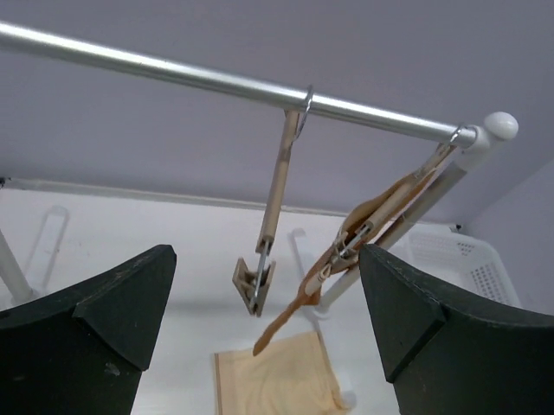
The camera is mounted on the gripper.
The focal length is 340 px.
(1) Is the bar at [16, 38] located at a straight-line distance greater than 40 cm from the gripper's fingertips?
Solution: no
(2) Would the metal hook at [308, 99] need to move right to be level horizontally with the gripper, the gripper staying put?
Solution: no
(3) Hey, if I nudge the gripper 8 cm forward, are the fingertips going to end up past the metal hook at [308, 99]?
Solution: no
